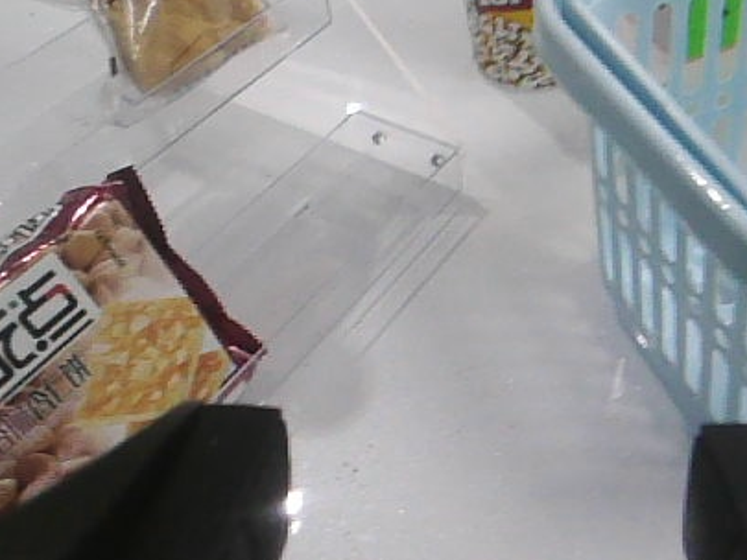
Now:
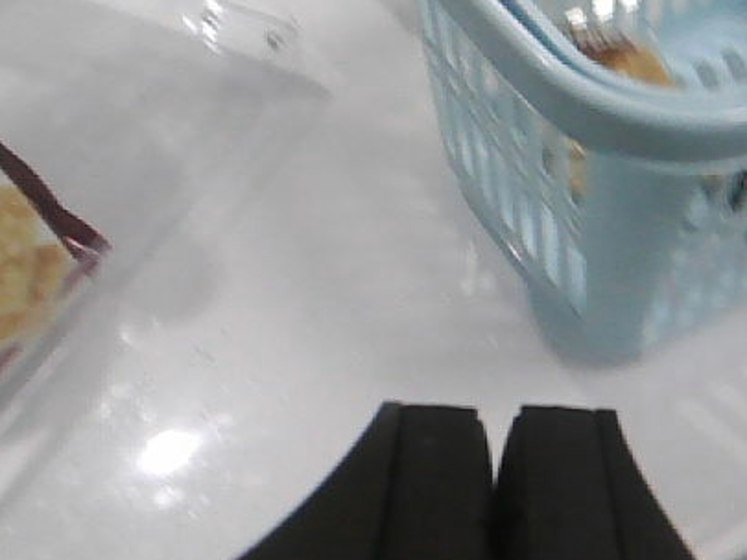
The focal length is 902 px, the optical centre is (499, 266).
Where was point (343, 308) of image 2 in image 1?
[489, 431]
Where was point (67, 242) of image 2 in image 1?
[229, 348]
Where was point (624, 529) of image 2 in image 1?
on the gripper
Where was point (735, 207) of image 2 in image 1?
out of view
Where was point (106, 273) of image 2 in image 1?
[260, 378]
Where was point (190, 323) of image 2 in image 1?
[336, 436]
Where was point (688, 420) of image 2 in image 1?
out of view
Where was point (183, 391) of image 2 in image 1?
[325, 509]
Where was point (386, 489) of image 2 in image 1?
on the gripper
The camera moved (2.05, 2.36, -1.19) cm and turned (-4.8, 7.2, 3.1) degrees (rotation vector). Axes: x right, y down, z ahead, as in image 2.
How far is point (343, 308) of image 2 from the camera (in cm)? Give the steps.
Same point in image 1: (489, 431)
Lens distortion: small
Corrected for the turn = (489, 431) rotated by (4.8, -7.2, -3.1) degrees = (383, 358)
Disparity in y = 358 - 308 = 50 px
Pixels from centre = 358 - 266 = 92 px
Depth = (focal length · move down - pixels from centre · move ahead) / disparity = (902 · 2.36 - 92 · (-1.19)) / 50 = (2128.72 - (-109.48)) / 50 = 2238.2 / 50 = 44.8 cm
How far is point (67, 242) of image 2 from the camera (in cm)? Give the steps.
Same point in image 1: (229, 348)
Lens distortion: small
Corrected for the turn = (229, 348) rotated by (4.8, -7.2, -3.1) degrees = (105, 292)
Disparity in y = 292 - 242 = 50 px
Pixels from centre = 292 - 266 = 26 px
Depth = (focal length · move down - pixels from centre · move ahead) / disparity = (902 · 2.36 - 26 · (-1.19)) / 50 = (2128.72 - (-30.94)) / 50 = 2159.66 / 50 = 43.2 cm
